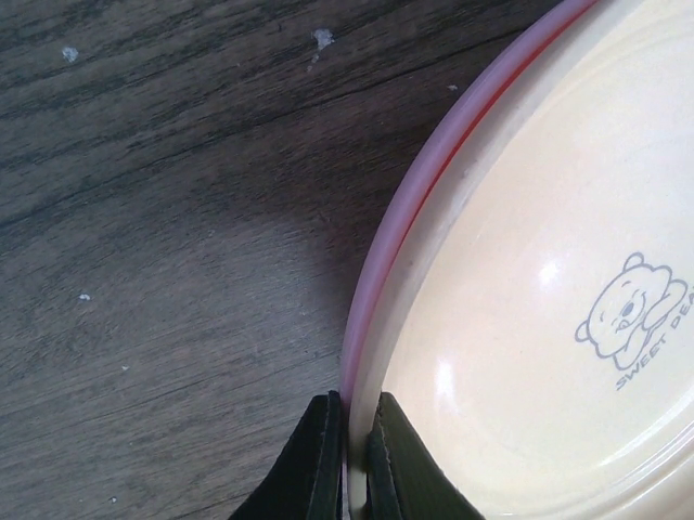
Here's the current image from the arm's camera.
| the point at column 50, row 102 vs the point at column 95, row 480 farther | the point at column 95, row 480 |
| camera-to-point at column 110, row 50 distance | 4.5 in |
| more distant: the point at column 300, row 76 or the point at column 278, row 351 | the point at column 278, row 351 |
